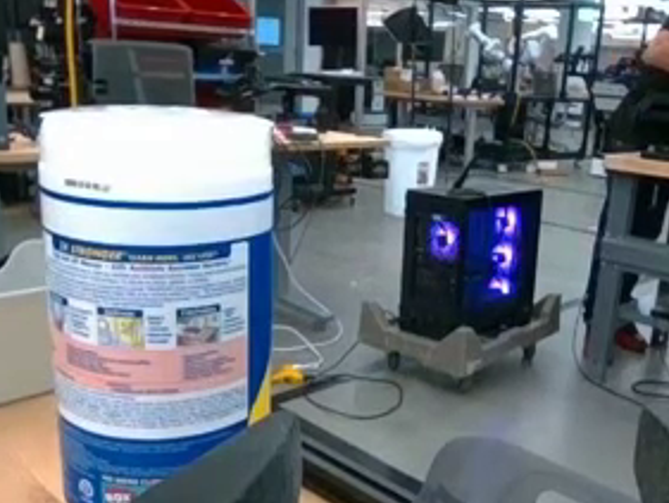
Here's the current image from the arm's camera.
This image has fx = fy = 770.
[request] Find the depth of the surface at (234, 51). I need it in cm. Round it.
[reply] 402
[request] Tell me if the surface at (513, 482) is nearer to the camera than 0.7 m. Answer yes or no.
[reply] Yes
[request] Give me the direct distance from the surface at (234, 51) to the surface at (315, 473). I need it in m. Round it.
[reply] 3.77
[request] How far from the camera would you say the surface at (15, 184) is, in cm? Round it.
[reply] 357
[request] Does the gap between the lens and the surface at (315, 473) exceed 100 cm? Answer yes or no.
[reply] No
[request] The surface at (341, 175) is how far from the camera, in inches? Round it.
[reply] 195
